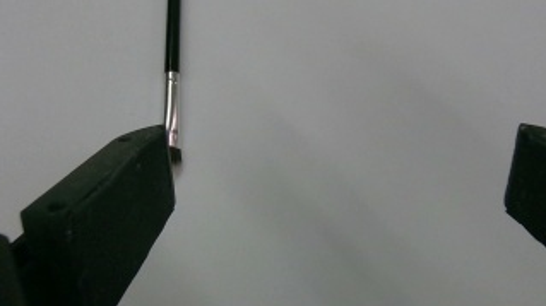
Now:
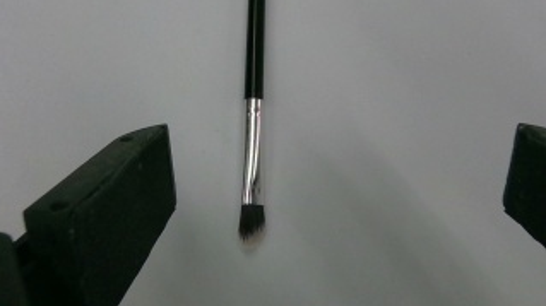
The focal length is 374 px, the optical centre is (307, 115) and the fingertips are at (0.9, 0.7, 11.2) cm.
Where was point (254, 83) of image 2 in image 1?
[171, 60]
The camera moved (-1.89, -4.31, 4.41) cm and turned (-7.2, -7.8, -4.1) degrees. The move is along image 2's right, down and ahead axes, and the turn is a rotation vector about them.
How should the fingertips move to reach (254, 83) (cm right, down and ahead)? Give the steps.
In image 1: (171, 60)
Lens distortion: small
Corrected for the turn = (171, 60) rotated by (7.2, 7.8, 4.1) degrees = (229, 6)
Shift in y = 6 - 83 = -77 px
Pixels from centre = 6 - 115 = -109 px
Depth = (focal length * move down - pixels from centre * move ahead) / shift = (374 * (-4.31) - (-109) * 4.41) / (-77) = (-1611.94 - (-480.69)) / (-77) = -1131.25 / (-77) = 14.7 cm
Right of the camera = (x - centre x) * depth / focal length = (254 - 307) * 14.7 / 374 = -2.1 cm
Down from the camera = (y - centre y) * depth / focal length = (83 - 115) * 14.7 / 374 = -1.3 cm
Offset = (right, down, depth) - fingertips = (-2.1, -1.3, 14.7) - (0.9, 0.7, 11.2) = (-3.0, -2.0, 3.5) cm
Between the fingers? no
